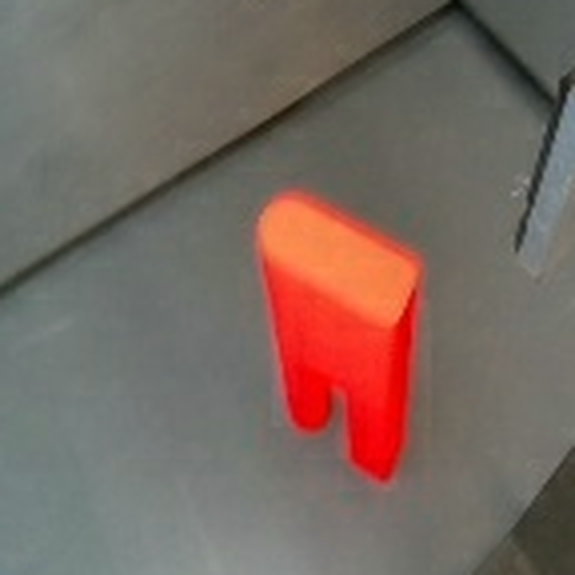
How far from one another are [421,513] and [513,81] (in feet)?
0.671

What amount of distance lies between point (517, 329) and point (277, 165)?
143 millimetres

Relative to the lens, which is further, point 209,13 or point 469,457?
point 209,13

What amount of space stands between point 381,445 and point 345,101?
0.573 ft

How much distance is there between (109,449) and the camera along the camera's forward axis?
0.949 ft

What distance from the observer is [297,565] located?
260 millimetres

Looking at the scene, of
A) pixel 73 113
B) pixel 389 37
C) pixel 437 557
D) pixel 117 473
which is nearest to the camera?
pixel 437 557

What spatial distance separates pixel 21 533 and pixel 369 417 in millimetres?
151

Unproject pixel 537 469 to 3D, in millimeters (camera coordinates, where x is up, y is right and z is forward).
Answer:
(-59, 107, 264)

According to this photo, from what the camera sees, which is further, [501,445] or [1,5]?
[1,5]

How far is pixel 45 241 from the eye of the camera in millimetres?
325

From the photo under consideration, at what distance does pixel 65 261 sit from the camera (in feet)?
1.094

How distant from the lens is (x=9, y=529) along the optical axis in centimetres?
27.9

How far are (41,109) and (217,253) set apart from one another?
0.329 ft

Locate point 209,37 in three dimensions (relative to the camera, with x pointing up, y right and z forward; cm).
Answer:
(10.1, -4.2, 33.6)

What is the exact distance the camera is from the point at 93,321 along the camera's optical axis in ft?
1.040

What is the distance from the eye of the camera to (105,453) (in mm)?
288

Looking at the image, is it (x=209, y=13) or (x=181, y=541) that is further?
(x=209, y=13)

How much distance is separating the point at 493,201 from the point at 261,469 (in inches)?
6.22

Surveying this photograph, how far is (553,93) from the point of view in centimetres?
33.8

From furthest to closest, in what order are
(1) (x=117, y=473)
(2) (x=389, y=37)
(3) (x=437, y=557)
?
1. (2) (x=389, y=37)
2. (1) (x=117, y=473)
3. (3) (x=437, y=557)

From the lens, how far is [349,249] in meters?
0.197

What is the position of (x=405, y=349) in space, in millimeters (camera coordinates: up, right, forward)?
(-15, 39, 207)
